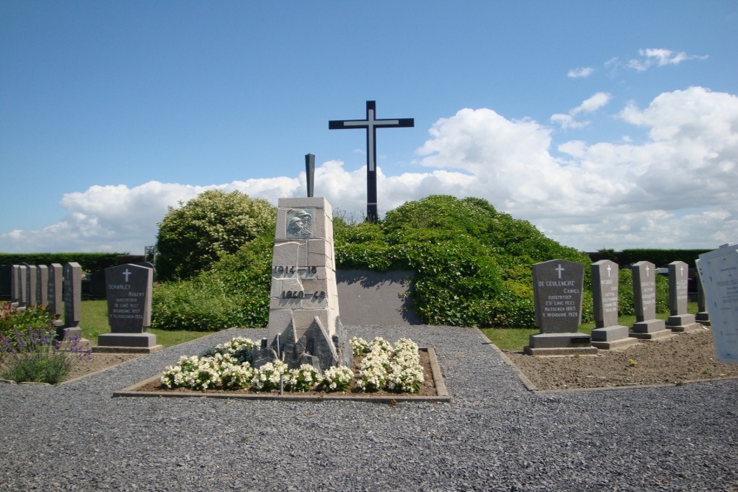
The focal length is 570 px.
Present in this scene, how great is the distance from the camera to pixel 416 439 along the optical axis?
4.71 meters

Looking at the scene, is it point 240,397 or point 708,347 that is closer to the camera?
point 240,397

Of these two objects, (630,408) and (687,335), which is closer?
(630,408)

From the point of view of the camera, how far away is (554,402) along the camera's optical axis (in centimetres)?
592

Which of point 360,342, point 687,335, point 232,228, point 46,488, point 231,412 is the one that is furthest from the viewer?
point 232,228

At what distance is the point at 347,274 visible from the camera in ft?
47.4

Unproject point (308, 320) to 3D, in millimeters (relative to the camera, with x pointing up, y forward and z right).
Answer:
(-972, 7445, -794)

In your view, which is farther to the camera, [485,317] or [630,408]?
[485,317]

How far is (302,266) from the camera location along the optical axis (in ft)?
24.7

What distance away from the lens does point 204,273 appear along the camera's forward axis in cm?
1672

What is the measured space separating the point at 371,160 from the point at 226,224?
5611mm

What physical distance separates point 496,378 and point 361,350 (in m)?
2.53

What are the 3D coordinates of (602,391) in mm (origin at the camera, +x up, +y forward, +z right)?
(-1626, 6387, 2613)

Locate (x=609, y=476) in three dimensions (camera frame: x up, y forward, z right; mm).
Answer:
(-1565, 3867, 1627)

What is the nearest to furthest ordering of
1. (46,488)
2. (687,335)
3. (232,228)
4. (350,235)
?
1. (46,488)
2. (687,335)
3. (350,235)
4. (232,228)

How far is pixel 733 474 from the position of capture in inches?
152

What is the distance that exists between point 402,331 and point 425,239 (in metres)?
4.03

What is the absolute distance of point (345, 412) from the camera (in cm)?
554

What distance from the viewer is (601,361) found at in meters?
8.88

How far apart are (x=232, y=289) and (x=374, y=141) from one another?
782cm

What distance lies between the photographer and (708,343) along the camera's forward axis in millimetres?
10562

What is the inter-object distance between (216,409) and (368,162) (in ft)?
49.6

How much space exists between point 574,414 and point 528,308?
311 inches
